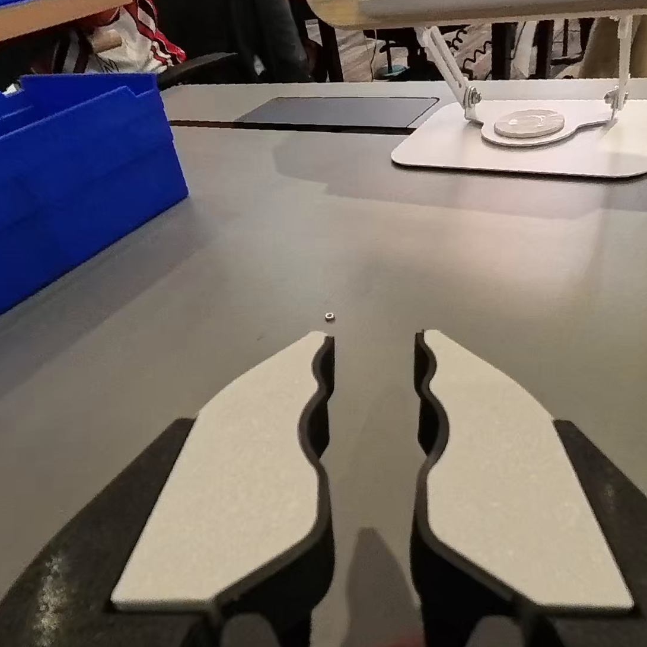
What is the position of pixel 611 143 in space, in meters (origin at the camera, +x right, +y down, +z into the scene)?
(0.242, -0.149, 0.392)

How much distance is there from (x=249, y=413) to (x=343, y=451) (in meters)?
0.130

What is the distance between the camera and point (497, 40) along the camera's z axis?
2.205 metres

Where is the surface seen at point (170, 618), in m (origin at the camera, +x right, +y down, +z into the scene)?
(-0.019, 0.038, 0.060)

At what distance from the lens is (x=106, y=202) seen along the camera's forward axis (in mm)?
431

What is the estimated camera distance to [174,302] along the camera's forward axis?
351 millimetres

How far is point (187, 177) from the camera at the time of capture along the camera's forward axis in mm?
545

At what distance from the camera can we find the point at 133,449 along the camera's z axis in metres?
0.248

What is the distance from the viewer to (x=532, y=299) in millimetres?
268

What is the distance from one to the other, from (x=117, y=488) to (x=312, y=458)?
0.032 metres

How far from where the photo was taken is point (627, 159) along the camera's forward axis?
1.198 feet

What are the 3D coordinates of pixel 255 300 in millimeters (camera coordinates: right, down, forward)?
(-43, -13, 331)

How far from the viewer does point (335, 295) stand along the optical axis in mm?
315

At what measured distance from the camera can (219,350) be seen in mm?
296
